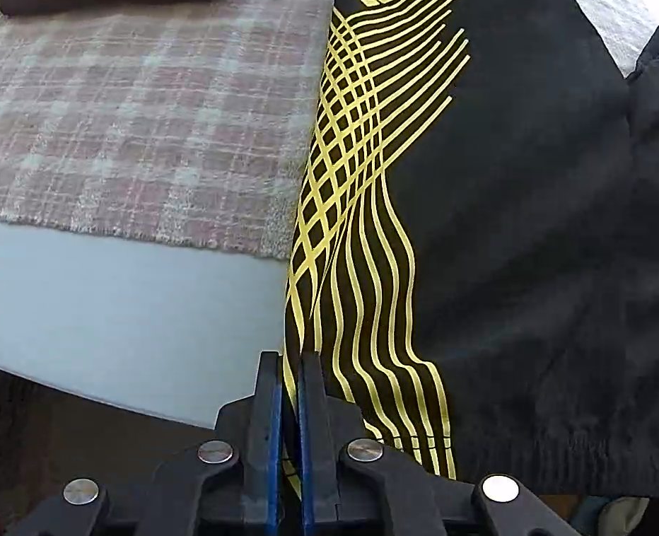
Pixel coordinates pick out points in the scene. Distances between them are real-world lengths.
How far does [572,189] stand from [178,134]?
21.0 cm

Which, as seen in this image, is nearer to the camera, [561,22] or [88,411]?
[561,22]

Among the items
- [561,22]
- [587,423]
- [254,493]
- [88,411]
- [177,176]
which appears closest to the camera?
[254,493]

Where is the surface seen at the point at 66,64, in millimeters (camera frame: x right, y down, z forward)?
(-161, -126, 214)

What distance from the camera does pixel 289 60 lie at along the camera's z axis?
0.231 m

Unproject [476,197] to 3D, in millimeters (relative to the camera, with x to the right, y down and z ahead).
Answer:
(68, -32, 192)

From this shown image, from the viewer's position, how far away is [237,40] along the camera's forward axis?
23.2 centimetres

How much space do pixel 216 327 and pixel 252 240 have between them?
4.2 centimetres

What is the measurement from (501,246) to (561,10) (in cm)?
27.6

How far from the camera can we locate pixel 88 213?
0.187 meters

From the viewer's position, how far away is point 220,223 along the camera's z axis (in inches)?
7.61

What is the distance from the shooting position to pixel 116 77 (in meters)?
0.214

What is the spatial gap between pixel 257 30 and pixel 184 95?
66 mm

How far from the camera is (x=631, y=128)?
0.245 metres

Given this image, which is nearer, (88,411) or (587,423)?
(587,423)

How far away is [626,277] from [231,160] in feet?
0.715

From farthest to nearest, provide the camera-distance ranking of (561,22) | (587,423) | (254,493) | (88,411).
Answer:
1. (88,411)
2. (561,22)
3. (587,423)
4. (254,493)

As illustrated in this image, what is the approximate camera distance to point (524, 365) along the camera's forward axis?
0.164 m

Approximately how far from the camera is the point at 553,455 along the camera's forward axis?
156 mm

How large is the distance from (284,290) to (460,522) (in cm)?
13.4

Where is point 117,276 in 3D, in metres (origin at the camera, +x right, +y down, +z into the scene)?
(-0.095, 0.005, 0.180)

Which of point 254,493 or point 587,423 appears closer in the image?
point 254,493

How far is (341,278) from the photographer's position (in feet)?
0.505
